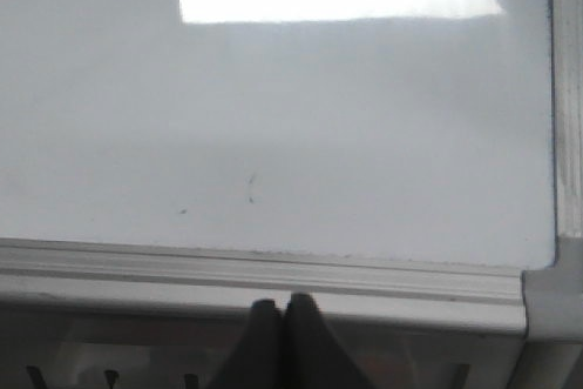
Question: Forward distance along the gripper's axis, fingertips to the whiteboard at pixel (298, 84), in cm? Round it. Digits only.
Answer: 8

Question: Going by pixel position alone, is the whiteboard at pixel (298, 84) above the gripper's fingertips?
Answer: yes

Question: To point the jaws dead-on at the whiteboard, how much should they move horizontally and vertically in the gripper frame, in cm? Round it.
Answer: right by 0, up by 4

